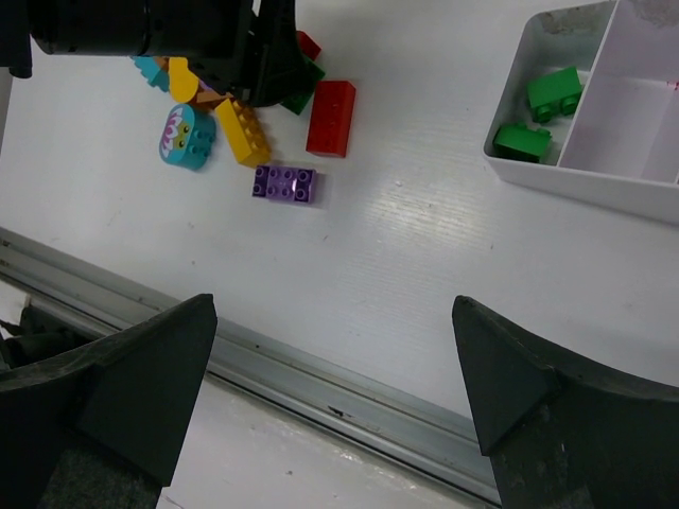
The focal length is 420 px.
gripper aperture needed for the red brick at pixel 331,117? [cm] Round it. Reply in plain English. A gripper closing on the red brick at pixel 331,117 needs an opening of about 4 cm.
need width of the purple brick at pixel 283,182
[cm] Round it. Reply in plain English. The purple brick at pixel 283,182 is approximately 3 cm in width.
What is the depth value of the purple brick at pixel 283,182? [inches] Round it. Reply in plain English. The depth of the purple brick at pixel 283,182 is 15 in.
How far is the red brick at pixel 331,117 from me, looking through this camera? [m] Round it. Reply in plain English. The red brick at pixel 331,117 has a depth from the camera of 0.36 m.
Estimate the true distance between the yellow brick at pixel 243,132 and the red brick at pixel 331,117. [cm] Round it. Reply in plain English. Straight-line distance, the yellow brick at pixel 243,132 to the red brick at pixel 331,117: 9 cm.
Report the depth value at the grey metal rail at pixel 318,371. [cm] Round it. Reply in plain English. In this image, the depth of the grey metal rail at pixel 318,371 is roughly 39 cm.
